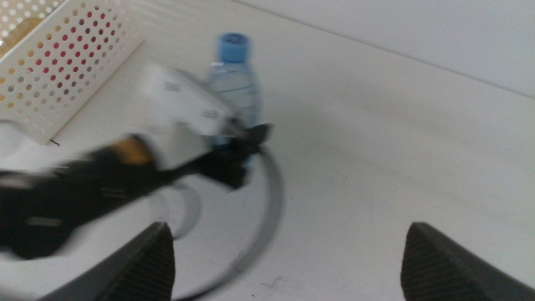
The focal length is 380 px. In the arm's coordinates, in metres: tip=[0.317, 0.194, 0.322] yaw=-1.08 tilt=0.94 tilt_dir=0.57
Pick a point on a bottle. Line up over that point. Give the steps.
Bottle: pixel (232, 83)
Where the gripper would land: below the image
Offset right in the image ≈ -0.068 m
Offset up in the image ≈ 0.269 m
Image right, in the arm's axes = (cos(yaw), sin(yaw)) = (cos(-1.08), sin(-1.08)) = (0.471, -0.882)
Image up, in the arm's axes = (-sin(yaw), cos(yaw)) = (0.882, 0.471)
Move = offset right · image right + offset up · image up = -0.068 · (0.471, -0.882) + 0.269 · (0.882, 0.471) = (0.205, 0.187) m
Goal = tip + move = (0.317, 0.194) + (0.205, 0.187) = (0.522, 0.381) m
Distance to move = √(0.205² + 0.187²) = 0.277 m
Lined up already (within 0.02 m)? 0.277 ≥ 0.02, so no
